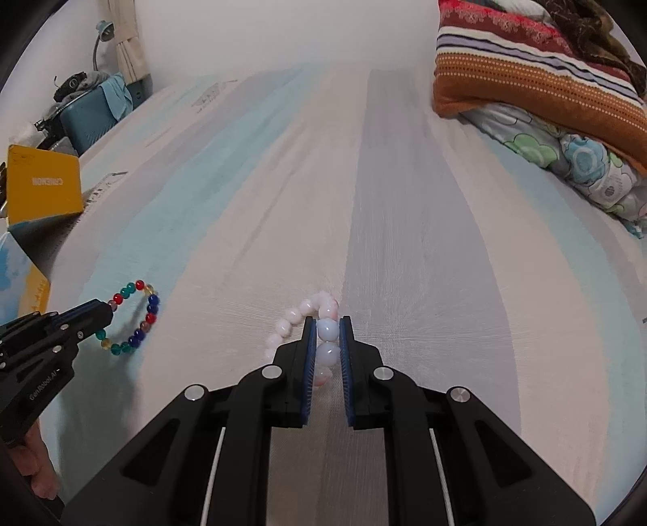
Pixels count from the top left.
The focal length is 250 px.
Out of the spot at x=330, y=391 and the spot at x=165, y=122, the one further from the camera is the spot at x=165, y=122.
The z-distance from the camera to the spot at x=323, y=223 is 9.8 inches.
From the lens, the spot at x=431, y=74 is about 27.3 inches away.
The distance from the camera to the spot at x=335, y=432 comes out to 5.1 inches.
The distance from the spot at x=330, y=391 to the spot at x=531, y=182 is 19.9 inches.
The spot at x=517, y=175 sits 14.1 inches from the camera.
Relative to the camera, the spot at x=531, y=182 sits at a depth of 13.8 inches.
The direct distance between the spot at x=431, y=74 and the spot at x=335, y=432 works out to 42.2 inches.
